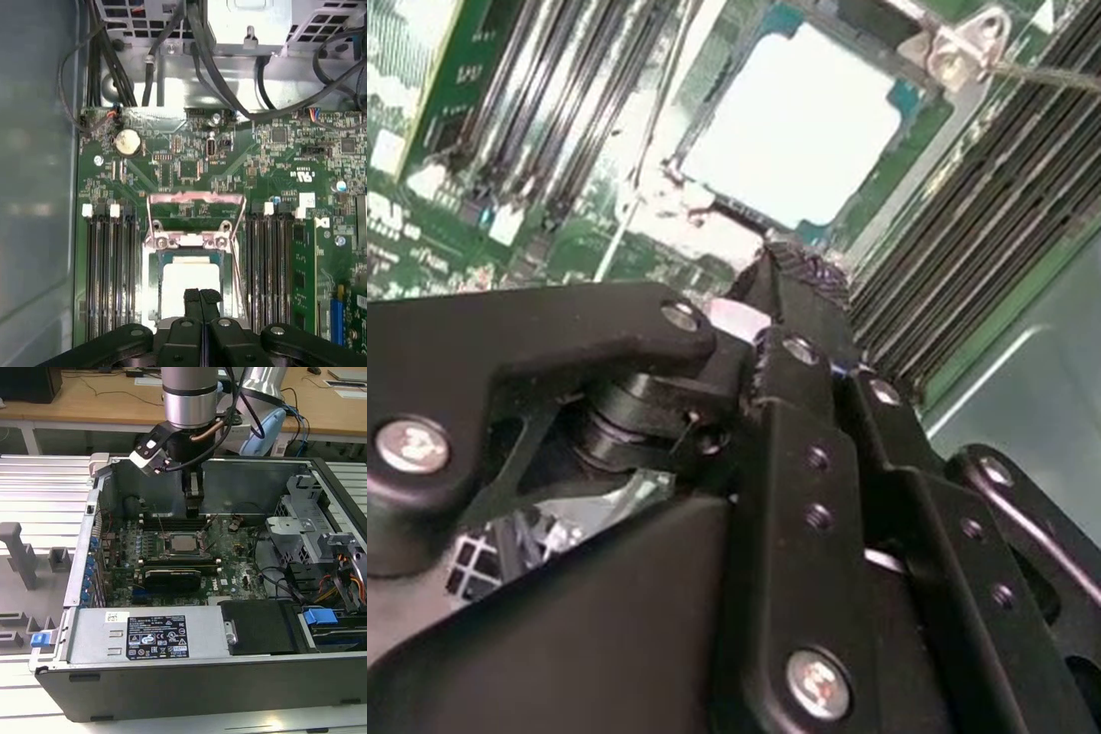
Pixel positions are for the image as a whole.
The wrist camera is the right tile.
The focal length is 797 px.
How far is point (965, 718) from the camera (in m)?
0.074
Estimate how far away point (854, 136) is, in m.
0.209
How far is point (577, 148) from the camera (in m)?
0.222
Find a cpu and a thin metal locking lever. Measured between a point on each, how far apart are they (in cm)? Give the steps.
Cpu: at (800, 125), depth ≈ 20.8 cm
Thin metal locking lever: at (1090, 81), depth ≈ 20.4 cm
Offset in the image plane ≈ 7.5 cm
Depth offset = 20.8 - 20.4 = 0.4 cm
Distance = √(offset in the image plane² + depth offset²) = √(7.5² + 0.4²) = 7.5 cm
